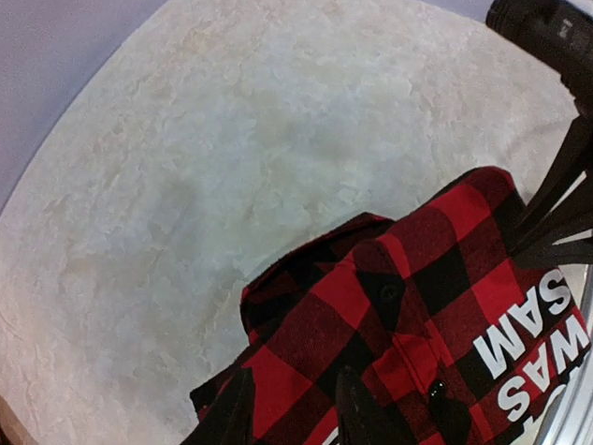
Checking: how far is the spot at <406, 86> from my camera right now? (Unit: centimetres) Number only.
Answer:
32.1
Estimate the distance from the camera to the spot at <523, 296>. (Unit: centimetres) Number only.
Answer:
19.8
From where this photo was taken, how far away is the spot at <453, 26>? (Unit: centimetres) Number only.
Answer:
35.2
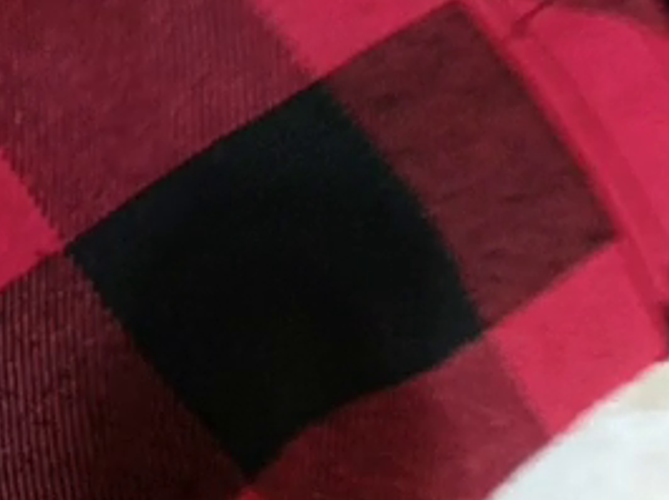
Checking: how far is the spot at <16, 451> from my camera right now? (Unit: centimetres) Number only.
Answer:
10.6
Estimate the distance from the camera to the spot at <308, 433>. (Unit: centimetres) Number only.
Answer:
11.6
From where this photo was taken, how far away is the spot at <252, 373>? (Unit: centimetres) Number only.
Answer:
11.3
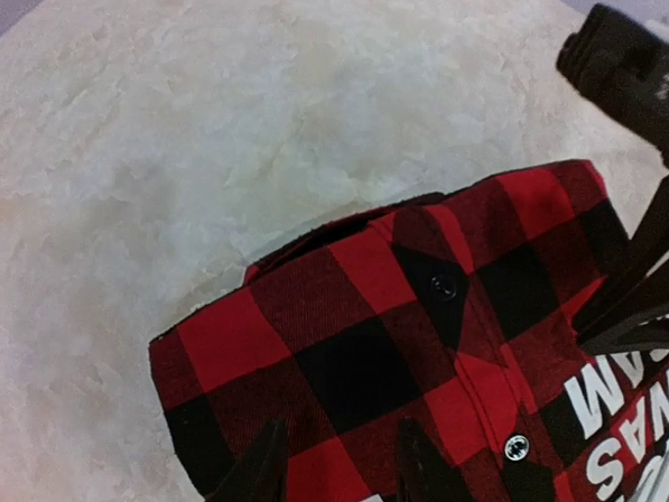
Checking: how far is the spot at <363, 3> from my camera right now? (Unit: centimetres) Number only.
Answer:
28.7
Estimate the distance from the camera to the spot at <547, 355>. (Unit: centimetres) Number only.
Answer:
16.1
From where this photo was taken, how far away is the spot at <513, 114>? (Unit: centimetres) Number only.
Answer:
26.2
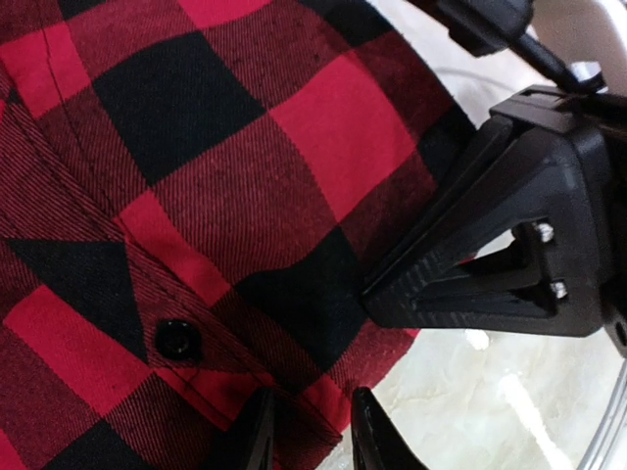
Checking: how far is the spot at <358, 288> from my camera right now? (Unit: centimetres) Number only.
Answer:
10.9
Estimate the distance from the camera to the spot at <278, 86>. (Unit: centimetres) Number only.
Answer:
10.7
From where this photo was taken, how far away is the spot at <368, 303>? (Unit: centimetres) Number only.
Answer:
10.5
